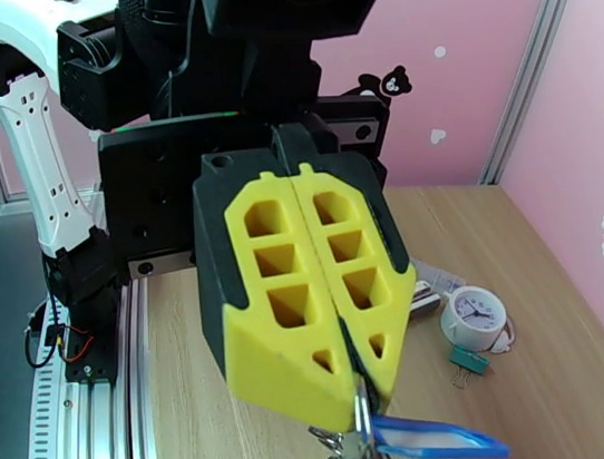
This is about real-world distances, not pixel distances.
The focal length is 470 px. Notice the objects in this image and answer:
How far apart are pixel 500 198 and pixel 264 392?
0.90 meters

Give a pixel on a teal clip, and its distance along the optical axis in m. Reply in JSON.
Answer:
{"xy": [467, 359], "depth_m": 0.575}

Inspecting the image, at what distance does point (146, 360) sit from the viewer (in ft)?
1.78

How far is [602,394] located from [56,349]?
2.533 ft

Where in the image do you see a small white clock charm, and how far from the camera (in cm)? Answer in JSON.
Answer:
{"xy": [476, 313], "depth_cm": 61.4}

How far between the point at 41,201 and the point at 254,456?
0.35m

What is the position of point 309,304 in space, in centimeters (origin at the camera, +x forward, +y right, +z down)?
(11.1, 0.2, 1.8)

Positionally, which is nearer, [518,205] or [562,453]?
[562,453]

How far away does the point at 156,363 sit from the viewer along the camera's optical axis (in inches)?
21.31

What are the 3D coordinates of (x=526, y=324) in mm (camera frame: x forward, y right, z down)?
(646, 341, 141)

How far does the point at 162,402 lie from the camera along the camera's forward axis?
50.1cm

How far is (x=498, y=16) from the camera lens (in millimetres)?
767

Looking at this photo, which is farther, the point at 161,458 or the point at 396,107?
the point at 396,107

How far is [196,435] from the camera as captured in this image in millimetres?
475

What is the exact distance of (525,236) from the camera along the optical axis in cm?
82.0

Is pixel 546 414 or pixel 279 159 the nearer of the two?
pixel 279 159

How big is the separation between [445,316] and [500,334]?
9.0 cm

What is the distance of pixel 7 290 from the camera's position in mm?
594

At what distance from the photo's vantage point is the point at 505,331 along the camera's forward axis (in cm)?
62.8
